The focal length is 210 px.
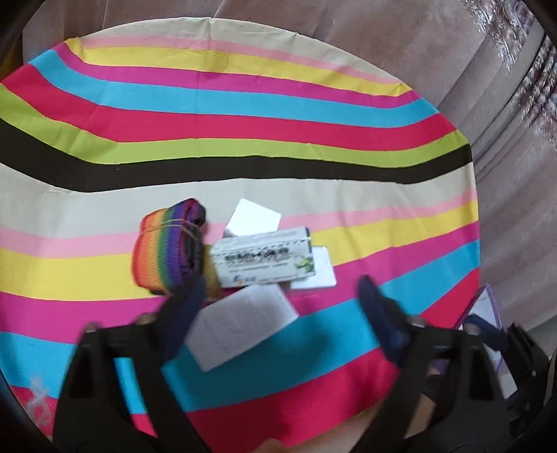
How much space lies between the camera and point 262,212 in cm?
18.9

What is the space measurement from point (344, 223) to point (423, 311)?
17.5 centimetres

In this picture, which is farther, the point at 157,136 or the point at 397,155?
the point at 397,155

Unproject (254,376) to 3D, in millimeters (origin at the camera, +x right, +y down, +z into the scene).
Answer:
(-23, 133, 145)

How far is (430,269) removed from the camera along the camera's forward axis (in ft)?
0.933

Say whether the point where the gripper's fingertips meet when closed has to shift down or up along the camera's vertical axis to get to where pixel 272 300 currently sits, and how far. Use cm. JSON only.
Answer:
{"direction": "down", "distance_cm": 2.6}

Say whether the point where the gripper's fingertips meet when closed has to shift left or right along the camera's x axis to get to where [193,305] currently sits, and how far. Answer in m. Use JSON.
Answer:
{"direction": "left", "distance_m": 0.041}

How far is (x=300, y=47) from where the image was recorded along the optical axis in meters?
0.358

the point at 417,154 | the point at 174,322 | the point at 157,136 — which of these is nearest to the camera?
the point at 174,322

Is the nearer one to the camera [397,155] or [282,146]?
[282,146]

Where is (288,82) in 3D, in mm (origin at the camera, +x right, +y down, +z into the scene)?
(15, -286, 384)

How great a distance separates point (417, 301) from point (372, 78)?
0.536 meters

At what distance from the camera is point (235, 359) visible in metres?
0.149

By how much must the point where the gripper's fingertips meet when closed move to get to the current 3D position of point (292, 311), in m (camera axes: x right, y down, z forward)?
(0.009, 0.036, 0.024)

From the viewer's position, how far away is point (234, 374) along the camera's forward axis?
14.1 cm

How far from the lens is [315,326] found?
18.7 centimetres

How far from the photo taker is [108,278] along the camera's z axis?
14.4 cm

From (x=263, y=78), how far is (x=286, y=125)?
0.123m

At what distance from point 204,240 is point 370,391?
0.235 metres

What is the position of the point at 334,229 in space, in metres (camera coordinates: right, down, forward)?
(0.065, 0.013, 0.259)

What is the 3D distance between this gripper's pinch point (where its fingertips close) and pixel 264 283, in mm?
35

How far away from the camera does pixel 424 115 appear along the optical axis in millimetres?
412

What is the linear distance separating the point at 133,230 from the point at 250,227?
123mm

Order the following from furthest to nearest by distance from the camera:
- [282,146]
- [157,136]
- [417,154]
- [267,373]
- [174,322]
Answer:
[417,154] → [282,146] → [157,136] → [267,373] → [174,322]

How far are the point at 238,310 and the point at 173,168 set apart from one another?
0.190 metres

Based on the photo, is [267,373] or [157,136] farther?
[157,136]

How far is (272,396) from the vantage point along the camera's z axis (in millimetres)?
138
